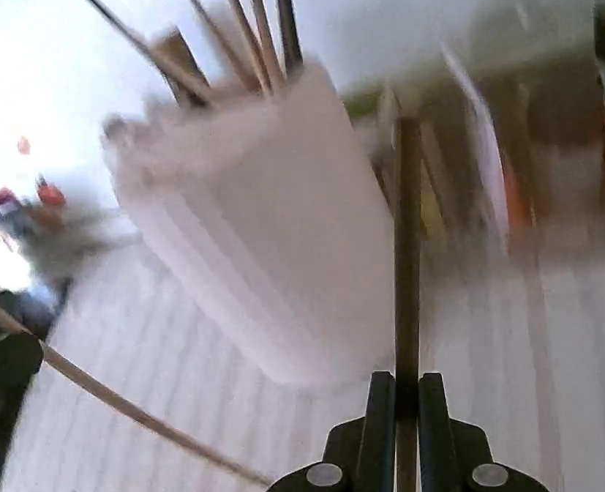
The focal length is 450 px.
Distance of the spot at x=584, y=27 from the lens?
About 273 mm
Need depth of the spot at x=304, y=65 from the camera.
About 245 mm
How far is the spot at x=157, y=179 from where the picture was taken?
About 230 mm
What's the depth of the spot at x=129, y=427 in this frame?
About 391 mm
